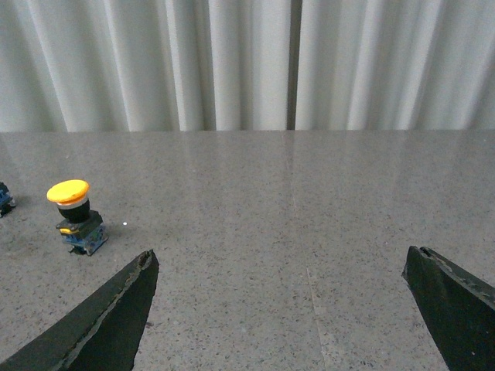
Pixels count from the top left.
the yellow cap at pixel [67, 192] left-right offset from the jaws: 0.19 m to the left
the yellow cap at pixel [67, 192] forward separation from the jaw tips along the tool axis: 0.19 m
